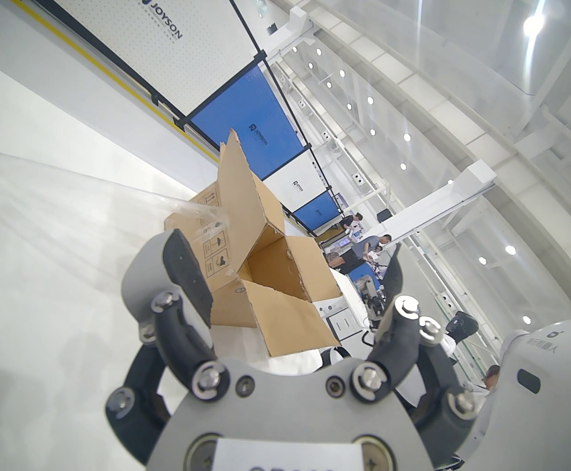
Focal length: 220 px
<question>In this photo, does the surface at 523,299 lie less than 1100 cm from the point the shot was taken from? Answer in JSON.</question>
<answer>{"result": true}</answer>
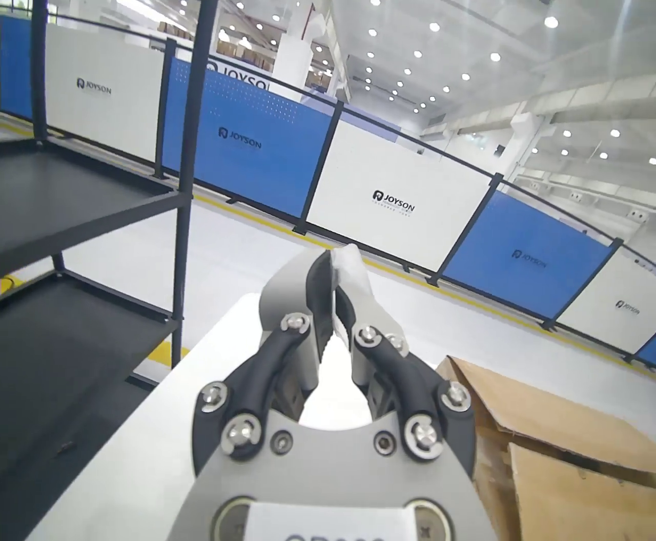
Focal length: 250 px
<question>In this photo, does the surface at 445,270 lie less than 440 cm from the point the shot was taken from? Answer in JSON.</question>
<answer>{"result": true}</answer>
